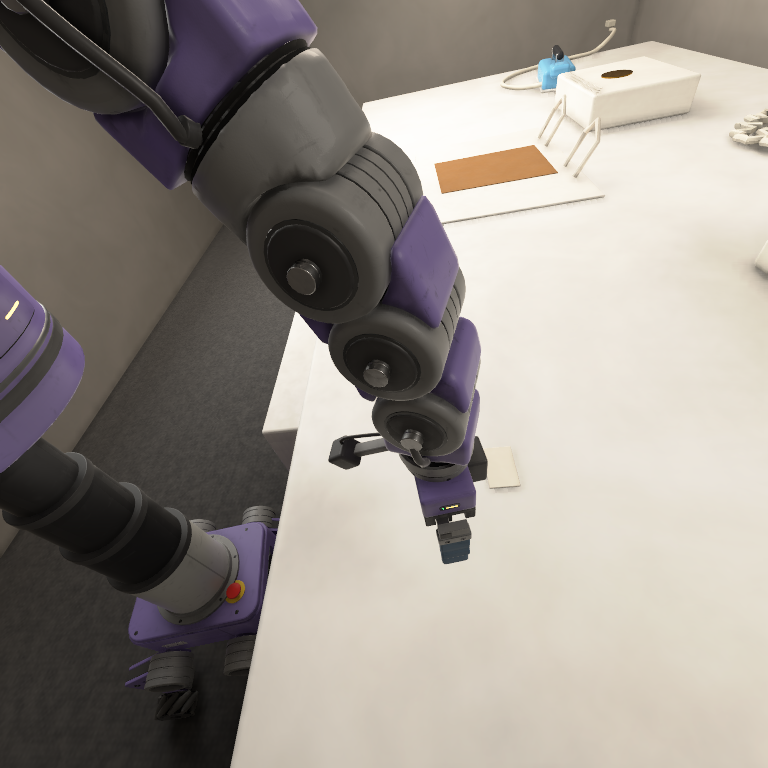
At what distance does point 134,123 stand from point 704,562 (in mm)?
659

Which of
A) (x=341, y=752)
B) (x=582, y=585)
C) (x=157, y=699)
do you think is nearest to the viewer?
(x=341, y=752)

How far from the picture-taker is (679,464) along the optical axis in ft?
1.771

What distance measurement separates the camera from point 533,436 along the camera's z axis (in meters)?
0.611

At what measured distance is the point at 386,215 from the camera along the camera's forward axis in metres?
0.183

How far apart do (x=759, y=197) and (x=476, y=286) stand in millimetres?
764

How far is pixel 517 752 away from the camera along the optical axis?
37.6cm

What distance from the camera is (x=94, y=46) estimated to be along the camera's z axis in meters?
0.129

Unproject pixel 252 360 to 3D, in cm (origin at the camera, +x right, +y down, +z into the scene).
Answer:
(-71.6, -12.8, 207.0)

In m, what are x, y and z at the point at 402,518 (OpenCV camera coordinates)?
(0.027, 0.197, 0.557)

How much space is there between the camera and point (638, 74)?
1453mm

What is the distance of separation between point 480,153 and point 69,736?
7.590 feet

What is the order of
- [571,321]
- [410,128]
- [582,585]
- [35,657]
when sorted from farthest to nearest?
[410,128]
[35,657]
[571,321]
[582,585]

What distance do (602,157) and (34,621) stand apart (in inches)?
98.51

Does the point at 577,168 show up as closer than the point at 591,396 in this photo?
No

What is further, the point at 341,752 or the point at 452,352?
the point at 341,752

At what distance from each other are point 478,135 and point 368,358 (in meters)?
1.854

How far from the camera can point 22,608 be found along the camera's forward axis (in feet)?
4.409

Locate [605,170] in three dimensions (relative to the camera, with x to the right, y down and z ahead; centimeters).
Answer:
(70.8, -68.3, 121.6)

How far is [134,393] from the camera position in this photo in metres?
2.056

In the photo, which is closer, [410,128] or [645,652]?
[645,652]

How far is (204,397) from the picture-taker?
6.345 feet

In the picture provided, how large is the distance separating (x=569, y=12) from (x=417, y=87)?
1.151 m
